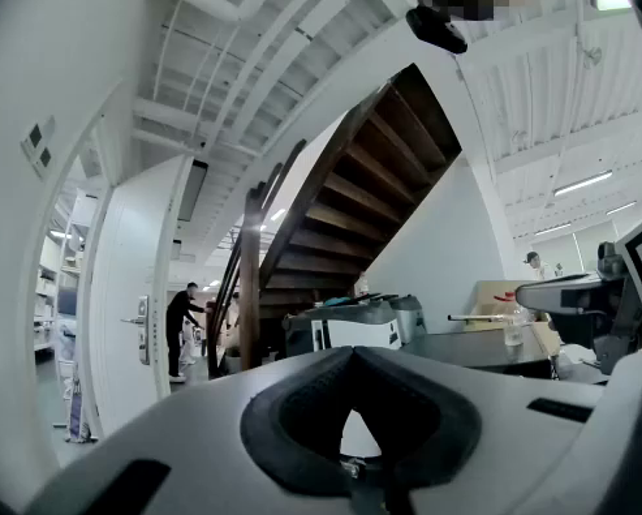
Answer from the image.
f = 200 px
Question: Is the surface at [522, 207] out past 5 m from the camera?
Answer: No.

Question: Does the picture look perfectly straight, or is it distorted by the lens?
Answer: It's distorted, with a wide-angle lens bending straight lines such as the door frame into curves.

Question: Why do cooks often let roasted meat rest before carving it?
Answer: Resting helps the meat hold on to its juices, so less runs out when it's carved.

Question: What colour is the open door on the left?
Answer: The open door is white.

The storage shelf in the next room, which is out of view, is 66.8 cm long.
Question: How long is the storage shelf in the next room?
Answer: The storage shelf in the next room is 66.8 cm long.

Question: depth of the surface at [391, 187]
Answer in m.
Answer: 1.64 m.

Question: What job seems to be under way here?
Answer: It isn't clear, as the gripper doesn't seem to be holding anything and no particular task can be made out.

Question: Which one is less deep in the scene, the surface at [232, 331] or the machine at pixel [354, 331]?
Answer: The machine at pixel [354, 331].

